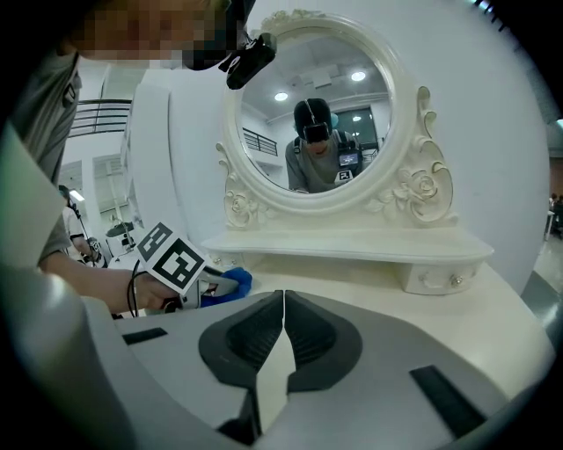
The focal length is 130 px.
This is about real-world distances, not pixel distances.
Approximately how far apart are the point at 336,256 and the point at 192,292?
9.47 inches

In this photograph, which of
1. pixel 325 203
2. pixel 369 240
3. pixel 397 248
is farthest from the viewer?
pixel 325 203

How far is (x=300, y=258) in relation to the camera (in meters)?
0.39

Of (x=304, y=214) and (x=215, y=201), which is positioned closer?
(x=304, y=214)

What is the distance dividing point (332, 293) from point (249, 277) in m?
0.18

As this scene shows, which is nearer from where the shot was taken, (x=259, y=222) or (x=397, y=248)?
(x=397, y=248)

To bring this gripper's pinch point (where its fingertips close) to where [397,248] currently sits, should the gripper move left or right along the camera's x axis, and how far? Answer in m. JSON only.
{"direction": "right", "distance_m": 0.200}

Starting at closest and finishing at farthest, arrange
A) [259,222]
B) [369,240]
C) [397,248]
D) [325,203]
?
1. [397,248]
2. [369,240]
3. [325,203]
4. [259,222]

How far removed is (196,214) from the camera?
635 millimetres

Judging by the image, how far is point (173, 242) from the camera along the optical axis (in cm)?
14.7

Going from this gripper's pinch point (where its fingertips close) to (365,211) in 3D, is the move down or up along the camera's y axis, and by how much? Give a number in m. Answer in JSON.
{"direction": "up", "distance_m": 0.085}

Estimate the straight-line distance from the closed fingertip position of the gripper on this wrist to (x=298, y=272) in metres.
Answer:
0.24

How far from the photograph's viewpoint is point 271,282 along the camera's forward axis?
1.012ft

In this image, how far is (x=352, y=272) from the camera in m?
0.28

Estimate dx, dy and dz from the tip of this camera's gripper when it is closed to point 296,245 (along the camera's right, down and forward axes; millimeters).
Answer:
(33, -10, 168)

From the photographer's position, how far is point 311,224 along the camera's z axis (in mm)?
348

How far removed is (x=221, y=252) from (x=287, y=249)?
0.711 ft

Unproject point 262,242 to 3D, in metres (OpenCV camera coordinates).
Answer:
(-0.055, 0.043, 0.331)

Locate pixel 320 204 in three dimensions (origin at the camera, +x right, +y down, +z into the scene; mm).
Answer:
(87, -50, 310)

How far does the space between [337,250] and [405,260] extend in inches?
4.49

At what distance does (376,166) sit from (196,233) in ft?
2.83

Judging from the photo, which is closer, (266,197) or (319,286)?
(319,286)

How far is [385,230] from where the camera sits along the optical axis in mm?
263

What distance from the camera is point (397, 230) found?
249 millimetres

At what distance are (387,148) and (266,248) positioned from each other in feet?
1.12

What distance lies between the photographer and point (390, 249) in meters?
0.19

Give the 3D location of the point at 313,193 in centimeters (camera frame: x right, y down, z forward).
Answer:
(7.1, -7.7, 31.3)
